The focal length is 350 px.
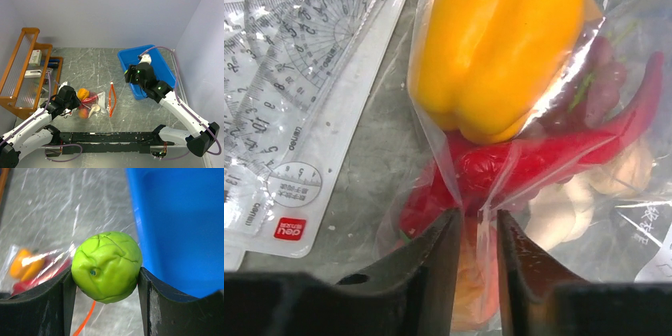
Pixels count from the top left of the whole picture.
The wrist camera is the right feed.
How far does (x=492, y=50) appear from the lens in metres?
0.132

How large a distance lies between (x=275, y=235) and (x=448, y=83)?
0.414 ft

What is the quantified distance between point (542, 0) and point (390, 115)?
10.4 cm

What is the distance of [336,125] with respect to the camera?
0.624 feet

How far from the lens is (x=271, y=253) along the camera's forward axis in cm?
19.5

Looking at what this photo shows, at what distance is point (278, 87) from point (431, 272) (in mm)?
137

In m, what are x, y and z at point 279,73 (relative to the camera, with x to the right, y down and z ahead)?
(-0.079, -0.045, 0.175)

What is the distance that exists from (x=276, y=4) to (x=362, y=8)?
0.037m

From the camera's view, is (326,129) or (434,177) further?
(326,129)

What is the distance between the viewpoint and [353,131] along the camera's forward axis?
0.193m

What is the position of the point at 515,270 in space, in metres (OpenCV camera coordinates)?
(0.016, 0.024, 0.080)

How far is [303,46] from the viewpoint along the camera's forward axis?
0.576 feet

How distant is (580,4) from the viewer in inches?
5.28

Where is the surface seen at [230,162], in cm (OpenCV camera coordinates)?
(-10.2, -0.3, 17.7)

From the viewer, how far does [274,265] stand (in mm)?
199

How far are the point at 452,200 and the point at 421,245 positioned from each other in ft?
0.202

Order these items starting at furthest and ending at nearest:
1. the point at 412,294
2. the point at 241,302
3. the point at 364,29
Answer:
the point at 364,29
the point at 412,294
the point at 241,302

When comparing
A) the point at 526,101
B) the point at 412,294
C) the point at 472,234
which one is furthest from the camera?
the point at 472,234

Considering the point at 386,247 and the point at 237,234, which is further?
the point at 386,247

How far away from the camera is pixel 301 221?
0.641 ft

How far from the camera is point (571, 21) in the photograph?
13.3 centimetres

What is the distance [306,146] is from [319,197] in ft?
0.094

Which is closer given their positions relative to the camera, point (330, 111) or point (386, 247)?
point (330, 111)
